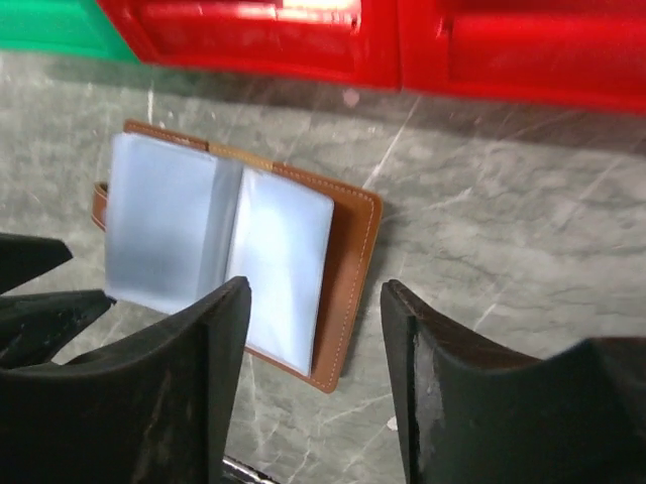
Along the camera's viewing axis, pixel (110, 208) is 21 centimetres out.
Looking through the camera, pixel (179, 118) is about 21 centimetres away.
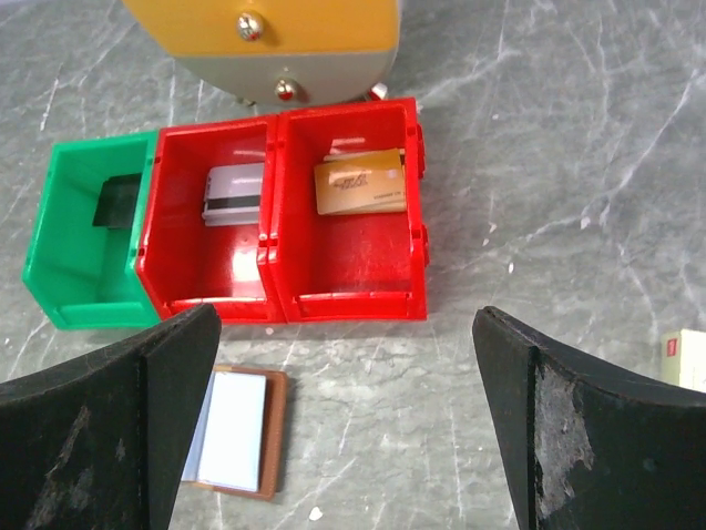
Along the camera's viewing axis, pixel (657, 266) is 35 centimetres out.
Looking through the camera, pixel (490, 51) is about 44 centimetres away.
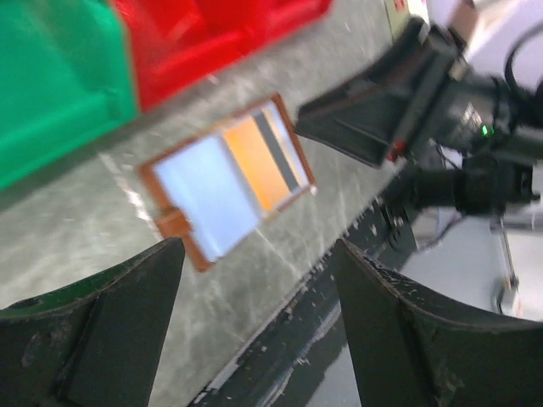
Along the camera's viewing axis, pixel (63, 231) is 22 centimetres out.
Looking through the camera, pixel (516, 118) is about 24 centimetres away.
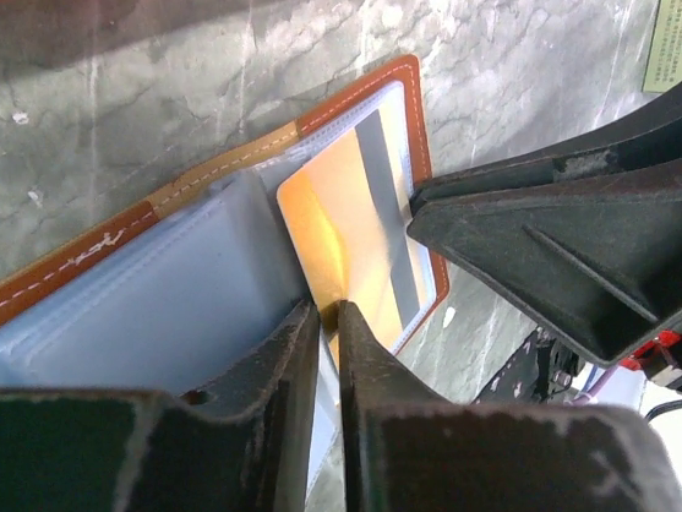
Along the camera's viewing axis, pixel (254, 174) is 12 centimetres out.
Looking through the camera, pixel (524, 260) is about 15 centimetres away.
